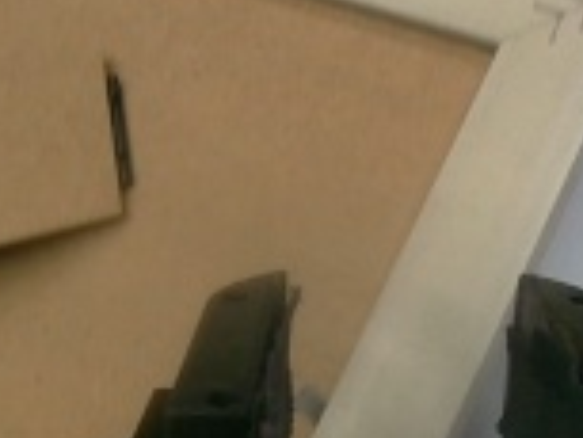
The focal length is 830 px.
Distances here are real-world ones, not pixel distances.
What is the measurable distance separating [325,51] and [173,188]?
42 mm

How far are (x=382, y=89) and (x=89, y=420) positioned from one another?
0.088 m

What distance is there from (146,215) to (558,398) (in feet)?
0.351

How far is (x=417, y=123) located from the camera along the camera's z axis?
0.160 metres

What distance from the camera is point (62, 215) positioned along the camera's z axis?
17.4cm

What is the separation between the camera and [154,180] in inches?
6.91

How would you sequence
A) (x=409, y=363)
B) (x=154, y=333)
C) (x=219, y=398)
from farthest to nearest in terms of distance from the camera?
(x=154, y=333) → (x=409, y=363) → (x=219, y=398)

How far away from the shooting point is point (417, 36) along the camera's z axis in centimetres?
16.6

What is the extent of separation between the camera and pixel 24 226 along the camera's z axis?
0.567 ft

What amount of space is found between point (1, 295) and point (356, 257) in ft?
0.256

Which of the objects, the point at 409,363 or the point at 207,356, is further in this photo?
the point at 409,363

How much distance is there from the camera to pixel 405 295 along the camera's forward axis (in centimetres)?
14.8

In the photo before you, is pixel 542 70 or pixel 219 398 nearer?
pixel 219 398

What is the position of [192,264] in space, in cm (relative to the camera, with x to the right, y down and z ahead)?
(-2.0, 0.9, 16.7)

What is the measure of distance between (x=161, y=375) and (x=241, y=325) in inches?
3.06

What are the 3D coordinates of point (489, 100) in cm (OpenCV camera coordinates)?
(3.7, -2.2, 15.6)

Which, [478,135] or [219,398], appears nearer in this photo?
[219,398]

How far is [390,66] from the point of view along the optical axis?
0.546ft

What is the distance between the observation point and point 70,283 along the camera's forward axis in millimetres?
174

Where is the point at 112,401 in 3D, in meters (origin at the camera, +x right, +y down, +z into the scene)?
(-0.036, 0.037, 0.163)

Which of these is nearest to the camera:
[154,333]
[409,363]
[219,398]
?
[219,398]

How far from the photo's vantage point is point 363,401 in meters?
0.143
